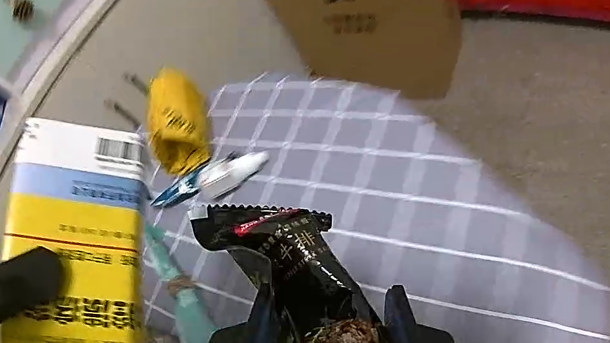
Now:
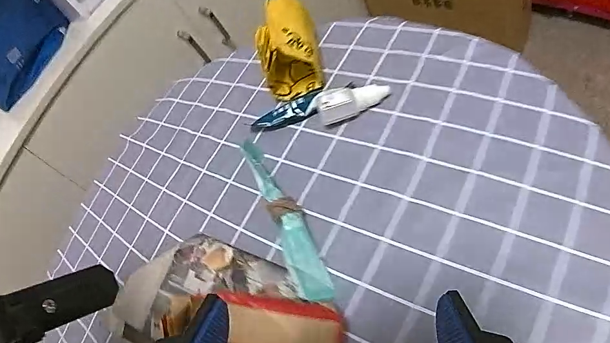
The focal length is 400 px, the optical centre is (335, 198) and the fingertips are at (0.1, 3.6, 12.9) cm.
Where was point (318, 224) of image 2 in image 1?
[210, 297]
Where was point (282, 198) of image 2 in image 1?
[178, 276]
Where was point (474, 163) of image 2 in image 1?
[348, 222]
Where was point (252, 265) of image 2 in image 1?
[159, 341]
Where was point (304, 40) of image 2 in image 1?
[185, 117]
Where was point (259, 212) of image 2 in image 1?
[163, 289]
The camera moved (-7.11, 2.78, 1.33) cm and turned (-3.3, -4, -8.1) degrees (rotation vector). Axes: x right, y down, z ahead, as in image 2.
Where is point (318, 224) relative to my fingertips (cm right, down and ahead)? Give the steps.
In image 1: (210, 297)
Lens distortion: too large to triangulate
Depth by eye ≈ 28.9 cm
Right of the camera = (x - centre x) · depth / focal length = (318 - 335) · 28.9 / 400 = -1.2 cm
Down from the camera = (y - centre y) · depth / focal length = (224 - 198) · 28.9 / 400 = 1.9 cm
From the fingertips = (right, down, depth) - fingertips = (-1.2, 1.9, 28.9) - (0.1, 3.6, 12.9) = (-1.3, -1.7, 16.0) cm
Between the fingers? no
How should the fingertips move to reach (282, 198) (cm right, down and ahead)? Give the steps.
In image 1: (178, 276)
Lens distortion: too large to triangulate
Depth by eye ≈ 29.7 cm
Right of the camera = (x - centre x) · depth / focal length = (282 - 335) · 29.7 / 400 = -3.9 cm
Down from the camera = (y - centre y) · depth / focal length = (198 - 198) · 29.7 / 400 = 0.0 cm
From the fingertips = (right, down, depth) - fingertips = (-3.9, 0.0, 29.7) - (0.1, 3.6, 12.9) = (-4.0, -3.6, 16.8) cm
Between the fingers? no
